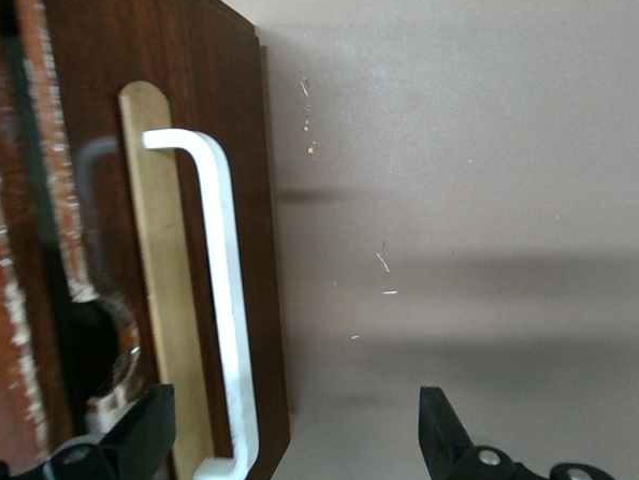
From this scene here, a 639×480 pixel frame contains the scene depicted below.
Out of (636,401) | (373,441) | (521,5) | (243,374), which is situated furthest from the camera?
(373,441)

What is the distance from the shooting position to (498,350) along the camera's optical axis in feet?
0.984

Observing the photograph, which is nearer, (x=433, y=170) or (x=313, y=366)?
(x=433, y=170)

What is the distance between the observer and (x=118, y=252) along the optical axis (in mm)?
161

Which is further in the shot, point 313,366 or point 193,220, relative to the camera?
point 313,366

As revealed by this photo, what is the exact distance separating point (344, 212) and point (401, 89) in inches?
3.74

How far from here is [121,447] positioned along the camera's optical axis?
0.378 ft

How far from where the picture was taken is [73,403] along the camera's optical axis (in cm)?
15.4

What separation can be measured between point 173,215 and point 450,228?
0.191 metres

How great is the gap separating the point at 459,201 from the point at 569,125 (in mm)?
82

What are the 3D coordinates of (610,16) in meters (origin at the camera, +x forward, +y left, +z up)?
(0.245, -0.174, 0.134)

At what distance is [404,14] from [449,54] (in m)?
0.041

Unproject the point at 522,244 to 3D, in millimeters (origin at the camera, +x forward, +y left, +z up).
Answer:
(282, -139, -3)

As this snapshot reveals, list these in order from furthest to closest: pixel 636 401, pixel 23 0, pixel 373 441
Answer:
pixel 373 441 > pixel 636 401 > pixel 23 0

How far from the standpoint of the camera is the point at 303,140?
311mm

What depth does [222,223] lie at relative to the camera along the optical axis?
17.2cm

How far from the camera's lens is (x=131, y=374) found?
0.544 ft

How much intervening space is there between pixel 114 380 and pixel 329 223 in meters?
0.190

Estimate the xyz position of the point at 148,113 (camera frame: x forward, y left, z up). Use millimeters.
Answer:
(174, 71, 53)

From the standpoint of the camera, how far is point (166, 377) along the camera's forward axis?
18.1cm

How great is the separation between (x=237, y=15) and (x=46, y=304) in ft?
0.712

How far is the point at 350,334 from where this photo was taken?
12.98 inches
